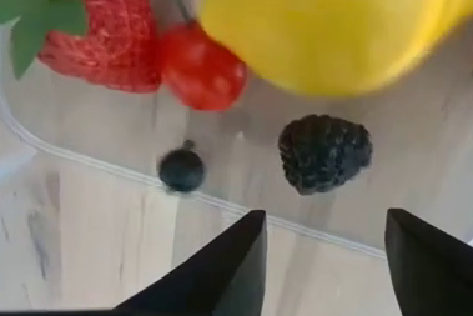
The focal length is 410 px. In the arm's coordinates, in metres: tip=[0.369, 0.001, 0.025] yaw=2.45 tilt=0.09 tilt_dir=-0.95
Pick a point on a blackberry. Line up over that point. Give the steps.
Blackberry: pixel (323, 153)
Spot straight below the gripper: (332, 194)
Error right in the picture ≈ -0.004 m
Error up in the picture ≈ 0.014 m
Picture right, in the arm's axes = (cos(yaw), sin(yaw)) = (cos(2.45), sin(2.45)) = (-0.770, 0.638)
Picture up, in the arm's axes = (-sin(yaw), cos(yaw)) = (-0.638, -0.770)
Move = error right × picture right + error up × picture up = -0.004 × (-0.770, 0.638) + 0.014 × (-0.638, -0.770) = (-0.006, -0.013) m
New position = tip + move = (0.369, 0.001) + (-0.006, -0.013) = (0.363, -0.012) m
Distance to move = √((-0.006)² + (-0.013)²) = 0.014 m
Lined up to begin with (within 0.02 m)? 0.014 < 0.02, so yes
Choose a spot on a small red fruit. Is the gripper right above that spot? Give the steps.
Small red fruit: pixel (205, 66)
Spot straight below the gripper: (332, 194)
Error right in the picture ≈ -0.037 m
Error up in the picture ≈ 0.040 m
Picture right, in the arm's axes = (cos(yaw), sin(yaw)) = (cos(2.45), sin(2.45)) = (-0.770, 0.638)
Picture up, in the arm's axes = (-sin(yaw), cos(yaw)) = (-0.638, -0.770)
Move = error right × picture right + error up × picture up = -0.037 × (-0.770, 0.638) + 0.040 × (-0.638, -0.770) = (0.003, -0.054) m
New position = tip + move = (0.369, 0.001) + (0.003, -0.054) = (0.372, -0.053) m
Distance to move = √(0.003² + (-0.054)²) = 0.054 m
Lined up (within 0.02 m)? 0.054 ≥ 0.02, so no
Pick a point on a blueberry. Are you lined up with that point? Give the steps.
Blueberry: pixel (182, 169)
Spot straight below the gripper: (332, 194)
Error right in the picture ≈ -0.052 m
Error up in the picture ≈ 0.003 m
Picture right, in the arm's axes = (cos(yaw), sin(yaw)) = (cos(2.45), sin(2.45)) = (-0.770, 0.638)
Picture up, in the arm's axes = (-sin(yaw), cos(yaw)) = (-0.638, -0.770)
Move = error right × picture right + error up × picture up = -0.052 × (-0.770, 0.638) + 0.003 × (-0.638, -0.770) = (0.038, -0.035) m
New position = tip + move = (0.369, 0.001) + (0.038, -0.035) = (0.407, -0.034) m
Distance to move = √(0.038² + (-0.035)²) = 0.052 m
Lined up (within 0.02 m)? 0.052 ≥ 0.02, so no
